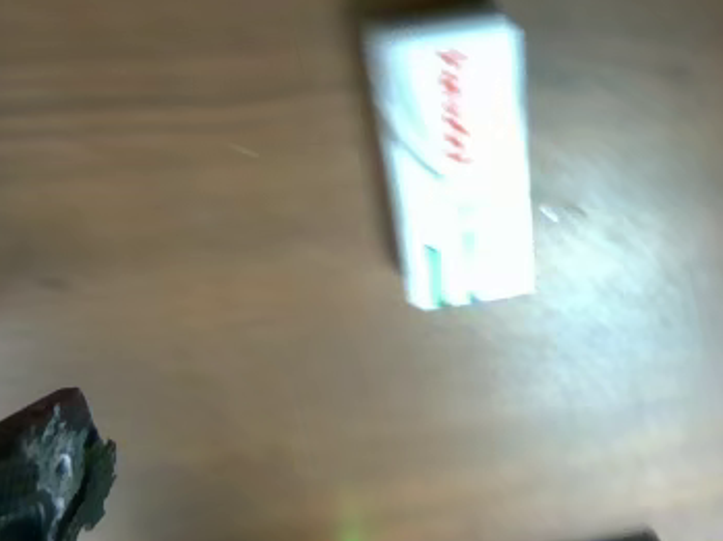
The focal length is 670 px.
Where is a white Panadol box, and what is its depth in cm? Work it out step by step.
Location: (446, 59)
Endpoints: (386, 168), (526, 150)
Span in the image = sqrt((526 - 386)**2 + (168 - 150)**2) = 141 px
Physical span ~ 5.6 cm
Depth = focal length * physical span / span in the image = 670 * 5.6 / 141 = 26.6 cm
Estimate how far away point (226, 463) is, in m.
0.348
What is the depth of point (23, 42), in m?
0.242
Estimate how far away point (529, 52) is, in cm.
27.4
